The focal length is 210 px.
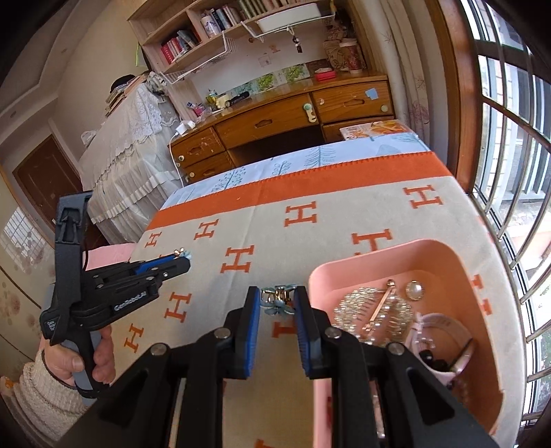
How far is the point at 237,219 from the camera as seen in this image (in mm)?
345

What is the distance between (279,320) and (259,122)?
91.0 cm

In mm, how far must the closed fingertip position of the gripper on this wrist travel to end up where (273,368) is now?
91

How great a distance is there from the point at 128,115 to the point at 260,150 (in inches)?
39.04

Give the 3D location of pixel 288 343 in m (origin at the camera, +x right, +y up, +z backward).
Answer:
(0.012, -0.099, -0.179)

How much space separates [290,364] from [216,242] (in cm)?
21.9

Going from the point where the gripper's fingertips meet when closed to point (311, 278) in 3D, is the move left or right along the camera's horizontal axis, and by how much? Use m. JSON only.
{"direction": "right", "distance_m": 0.027}

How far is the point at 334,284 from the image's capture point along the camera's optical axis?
18.6cm

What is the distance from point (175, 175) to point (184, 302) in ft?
3.887

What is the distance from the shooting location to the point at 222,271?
27.5cm

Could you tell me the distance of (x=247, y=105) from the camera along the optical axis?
0.868 m

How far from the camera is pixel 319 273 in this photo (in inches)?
6.71

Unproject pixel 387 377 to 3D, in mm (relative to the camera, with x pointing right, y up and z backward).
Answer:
(39, -49, -55)

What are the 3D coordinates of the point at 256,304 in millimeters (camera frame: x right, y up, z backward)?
(-10, -35, -105)

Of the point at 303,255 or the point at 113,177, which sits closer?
the point at 303,255

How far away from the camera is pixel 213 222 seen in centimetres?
36.7

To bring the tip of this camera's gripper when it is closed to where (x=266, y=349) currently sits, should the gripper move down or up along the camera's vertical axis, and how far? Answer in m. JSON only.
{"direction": "down", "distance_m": 0.071}

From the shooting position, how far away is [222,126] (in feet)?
2.993

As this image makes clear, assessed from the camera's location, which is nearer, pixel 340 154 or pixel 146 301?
pixel 146 301

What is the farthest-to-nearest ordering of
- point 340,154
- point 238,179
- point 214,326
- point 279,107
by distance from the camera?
point 279,107 → point 238,179 → point 340,154 → point 214,326

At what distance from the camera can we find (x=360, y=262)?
0.540 feet

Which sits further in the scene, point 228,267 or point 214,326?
point 228,267

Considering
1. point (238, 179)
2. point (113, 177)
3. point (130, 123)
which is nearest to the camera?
point (238, 179)

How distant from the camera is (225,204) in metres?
0.391

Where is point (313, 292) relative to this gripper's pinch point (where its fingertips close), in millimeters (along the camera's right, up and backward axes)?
(29, -7, -34)

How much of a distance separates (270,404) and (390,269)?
163 mm

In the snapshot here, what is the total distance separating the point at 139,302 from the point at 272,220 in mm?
213
